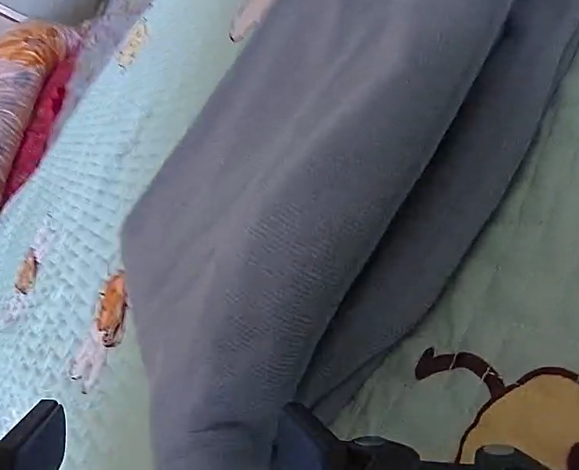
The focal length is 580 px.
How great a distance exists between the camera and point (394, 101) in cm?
15.9

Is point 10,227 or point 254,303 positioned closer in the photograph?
point 254,303

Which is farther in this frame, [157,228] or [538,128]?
[157,228]

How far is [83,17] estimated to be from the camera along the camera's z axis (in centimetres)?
244.9

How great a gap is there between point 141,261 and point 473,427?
0.187 meters

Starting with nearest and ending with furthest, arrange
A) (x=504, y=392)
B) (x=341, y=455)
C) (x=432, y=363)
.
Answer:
1. (x=341, y=455)
2. (x=504, y=392)
3. (x=432, y=363)

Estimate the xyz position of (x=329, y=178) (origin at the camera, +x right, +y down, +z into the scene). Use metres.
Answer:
(0.011, -0.016, 0.163)

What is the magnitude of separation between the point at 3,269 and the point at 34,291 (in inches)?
12.85

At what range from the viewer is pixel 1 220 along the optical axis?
108.3cm

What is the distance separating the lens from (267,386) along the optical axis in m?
0.151

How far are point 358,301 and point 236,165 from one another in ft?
0.232

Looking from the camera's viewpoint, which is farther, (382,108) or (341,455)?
(382,108)

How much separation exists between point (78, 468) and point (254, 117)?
274 mm

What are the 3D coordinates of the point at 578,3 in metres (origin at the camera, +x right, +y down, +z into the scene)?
(0.104, -0.080, 0.175)

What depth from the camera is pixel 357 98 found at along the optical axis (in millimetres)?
164

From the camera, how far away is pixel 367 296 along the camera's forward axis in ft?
0.606

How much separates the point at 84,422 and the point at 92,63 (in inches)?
38.05

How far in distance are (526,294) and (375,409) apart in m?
0.062

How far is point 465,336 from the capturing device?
0.170 meters

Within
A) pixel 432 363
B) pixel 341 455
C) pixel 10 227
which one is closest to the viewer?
pixel 341 455

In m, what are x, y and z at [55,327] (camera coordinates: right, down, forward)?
(-0.233, 0.092, 0.548)

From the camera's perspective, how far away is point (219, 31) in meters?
0.508

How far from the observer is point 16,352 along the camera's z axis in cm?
61.6
